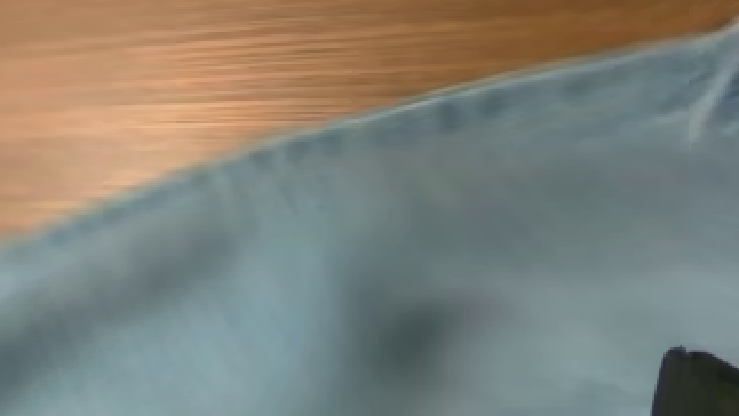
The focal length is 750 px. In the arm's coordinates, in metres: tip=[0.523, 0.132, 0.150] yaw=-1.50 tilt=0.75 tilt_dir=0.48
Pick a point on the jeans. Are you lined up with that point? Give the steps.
Jeans: pixel (339, 334)
Spot straight below the gripper: (488, 336)
Offset right in the picture ≈ -0.051 m
Offset up in the picture ≈ 0.000 m
Picture right, in the arm's axes = (cos(yaw), sin(yaw)) = (cos(-1.50), sin(-1.50)) = (0.071, -0.997)
Picture up, in the arm's axes = (-sin(yaw), cos(yaw)) = (0.997, 0.071)
Move = offset right × picture right + offset up × picture up = -0.051 × (0.071, -0.997) + 0.000 × (0.997, 0.071) = (-0.004, 0.051) m
New position = tip + move = (0.523, 0.132) + (-0.004, 0.051) = (0.519, 0.183) m
Length of the move = √((-0.004)² + 0.051²) = 0.051 m
Lined up (within 0.02 m)? 0.051 ≥ 0.02, so no
